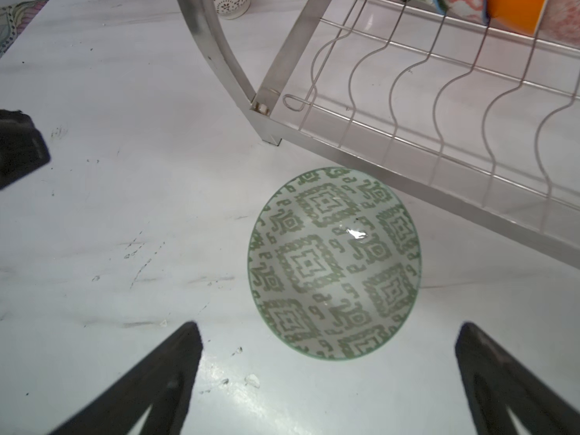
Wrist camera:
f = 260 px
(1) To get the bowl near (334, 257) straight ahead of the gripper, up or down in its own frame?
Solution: Down
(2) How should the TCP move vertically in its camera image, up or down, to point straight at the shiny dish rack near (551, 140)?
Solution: Up
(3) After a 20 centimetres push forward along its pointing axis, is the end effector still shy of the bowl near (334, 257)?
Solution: No
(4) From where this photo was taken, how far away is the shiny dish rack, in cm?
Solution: About 23.4 centimetres
